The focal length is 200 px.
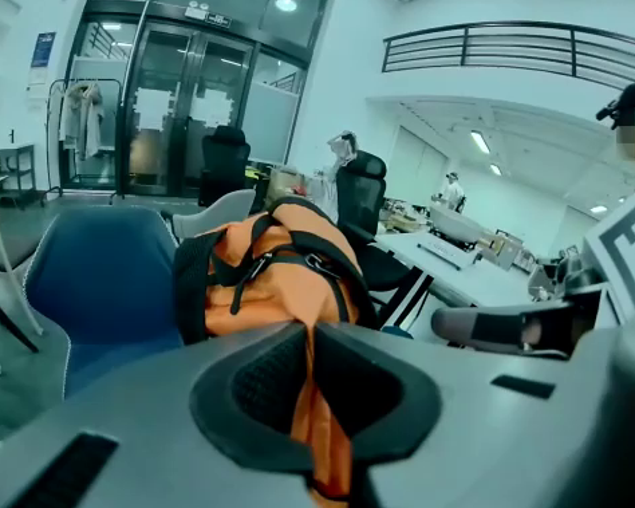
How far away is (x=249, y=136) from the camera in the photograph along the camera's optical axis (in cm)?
260.4

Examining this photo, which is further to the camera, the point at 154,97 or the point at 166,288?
the point at 154,97

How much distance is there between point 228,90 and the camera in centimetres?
210.6

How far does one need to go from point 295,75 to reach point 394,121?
2.130 meters

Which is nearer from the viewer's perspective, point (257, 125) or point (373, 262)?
point (373, 262)

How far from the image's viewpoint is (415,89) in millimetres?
2244

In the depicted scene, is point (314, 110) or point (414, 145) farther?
point (414, 145)

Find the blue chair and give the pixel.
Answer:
(98, 287)

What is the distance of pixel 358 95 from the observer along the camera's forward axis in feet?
9.154

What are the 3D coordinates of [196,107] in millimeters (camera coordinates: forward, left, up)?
(2015, 1587, 1866)

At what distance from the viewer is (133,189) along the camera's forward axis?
2076mm

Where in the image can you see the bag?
[275,266]

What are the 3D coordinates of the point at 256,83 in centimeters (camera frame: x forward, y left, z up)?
(224.7, 86.3, 239.3)

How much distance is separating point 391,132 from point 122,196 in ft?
15.287

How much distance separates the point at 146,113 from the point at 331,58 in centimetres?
272.9

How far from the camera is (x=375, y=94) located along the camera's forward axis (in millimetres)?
2786

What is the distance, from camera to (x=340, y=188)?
132.0 centimetres

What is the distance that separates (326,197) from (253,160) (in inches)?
49.54

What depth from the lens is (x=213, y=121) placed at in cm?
222.4
